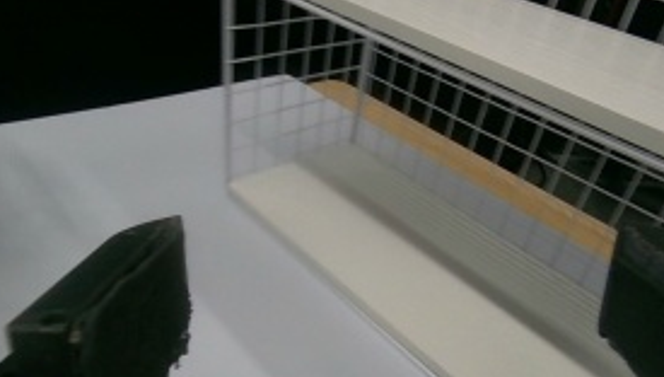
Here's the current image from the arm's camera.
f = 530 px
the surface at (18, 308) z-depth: 34 centimetres.
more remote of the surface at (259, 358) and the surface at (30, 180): The surface at (30, 180).
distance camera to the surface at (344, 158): 53 centimetres.
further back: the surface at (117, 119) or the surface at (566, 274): The surface at (117, 119).
